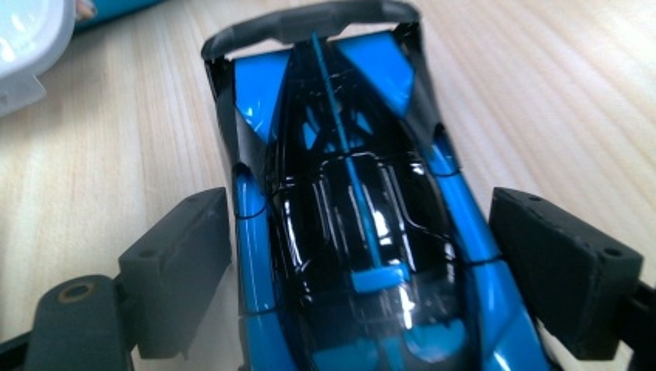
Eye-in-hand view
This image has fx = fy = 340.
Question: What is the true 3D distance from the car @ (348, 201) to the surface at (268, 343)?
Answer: 4 cm

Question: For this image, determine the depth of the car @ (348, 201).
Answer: 8 cm

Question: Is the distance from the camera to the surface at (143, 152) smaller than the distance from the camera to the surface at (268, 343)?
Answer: no

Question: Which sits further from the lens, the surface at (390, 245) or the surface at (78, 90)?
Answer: the surface at (78, 90)

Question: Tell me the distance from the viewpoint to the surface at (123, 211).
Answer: 11 cm

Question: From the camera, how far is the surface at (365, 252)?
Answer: 8 cm

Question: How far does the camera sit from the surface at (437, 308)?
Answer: 8 cm

